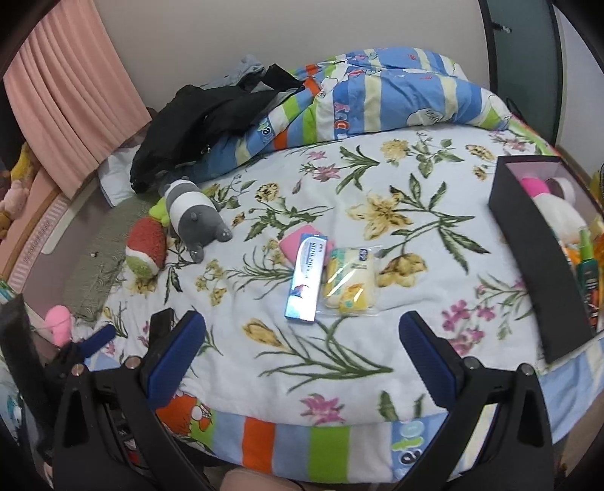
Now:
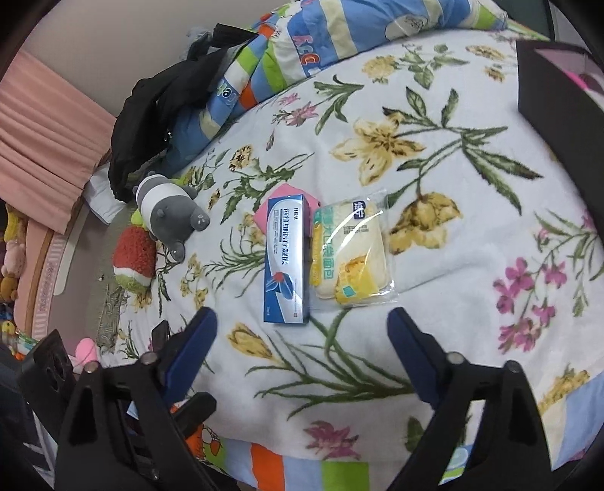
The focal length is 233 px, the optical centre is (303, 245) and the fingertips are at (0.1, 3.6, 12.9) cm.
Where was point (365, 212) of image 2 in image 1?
[366, 257]
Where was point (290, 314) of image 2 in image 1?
[306, 313]
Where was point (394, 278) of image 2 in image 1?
[378, 301]
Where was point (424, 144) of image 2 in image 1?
[412, 220]
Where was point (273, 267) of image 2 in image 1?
[298, 280]
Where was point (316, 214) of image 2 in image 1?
[333, 251]
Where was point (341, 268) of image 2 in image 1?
[345, 289]
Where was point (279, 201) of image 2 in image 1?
[309, 236]
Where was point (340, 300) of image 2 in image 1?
[341, 309]
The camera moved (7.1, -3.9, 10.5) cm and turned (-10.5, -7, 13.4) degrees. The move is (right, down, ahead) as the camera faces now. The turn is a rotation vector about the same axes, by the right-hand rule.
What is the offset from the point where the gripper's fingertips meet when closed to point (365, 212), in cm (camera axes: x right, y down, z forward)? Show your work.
Same point in image 1: (366, 257)
Lens distortion: small
Without the rotation = (366, 257) rotated by (10.5, 7, -13.4) degrees = (395, 195)
Shift in x = 395 − 365 = 30 px
Pixels from centre = 395 − 303 = 92 px
Depth = (focal length × move right − pixels from centre × move ahead) / shift = (233 × 7.1 − 92 × 10.5) / 30 = (1654.3 − 966) / 30 = 688.3 / 30 = 22.9 cm
Right of the camera ≈ 6.2 cm
Down from the camera ≈ -3.4 cm
Offset = (right, down, depth) − fingertips = (6.2, -3.4, 22.9) − (0.1, 3.6, 12.9) = (6.1, -7.0, 10.0) cm
If I closed now, would that point be between the fingertips? no
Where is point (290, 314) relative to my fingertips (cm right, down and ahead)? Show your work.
Same point in image 1: (306, 313)
Lens distortion: small
Without the rotation = (306, 313) rotated by (10.5, 7, -13.4) degrees = (344, 264)
Shift in x = 344 − 290 = 54 px
Pixels from centre = 344 − 303 = 41 px
Depth = (focal length × move right − pixels from centre × move ahead) / shift = (233 × 7.1 − 41 × 10.5) / 54 = (1654.3 − 430.5) / 54 = 1223.8 / 54 = 22.7 cm
Right of the camera ≈ -1.4 cm
Down from the camera ≈ 6.8 cm
Offset = (right, down, depth) − fingertips = (-1.4, 6.8, 22.7) − (0.1, 3.6, 12.9) = (-1.5, 3.2, 9.8) cm
If I closed now, would that point be between the fingertips? no
